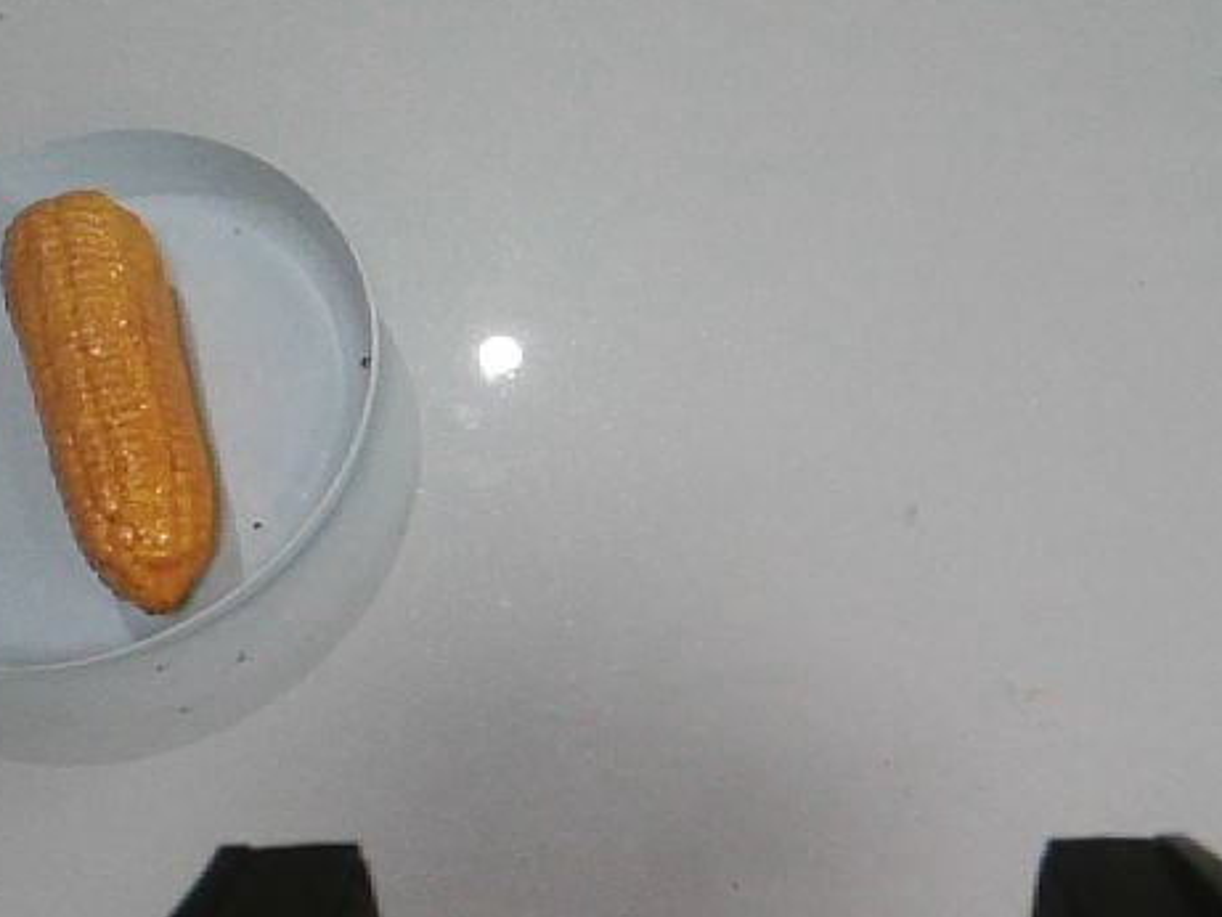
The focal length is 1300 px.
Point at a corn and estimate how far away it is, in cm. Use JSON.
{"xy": [88, 295], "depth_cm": 37.5}
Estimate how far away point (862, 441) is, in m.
0.390
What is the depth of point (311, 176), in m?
0.440
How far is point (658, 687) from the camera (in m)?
0.368
